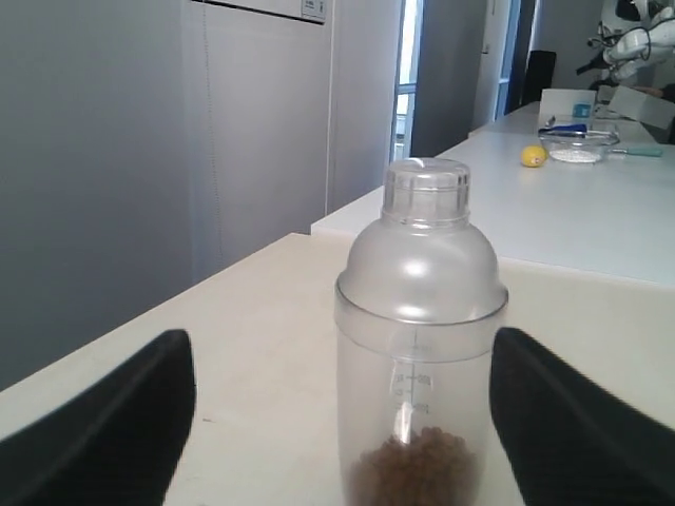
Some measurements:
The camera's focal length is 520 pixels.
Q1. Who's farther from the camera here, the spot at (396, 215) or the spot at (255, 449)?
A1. the spot at (255, 449)

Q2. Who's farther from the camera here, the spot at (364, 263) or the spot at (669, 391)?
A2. the spot at (669, 391)

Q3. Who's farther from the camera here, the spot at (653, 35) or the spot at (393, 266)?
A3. the spot at (653, 35)

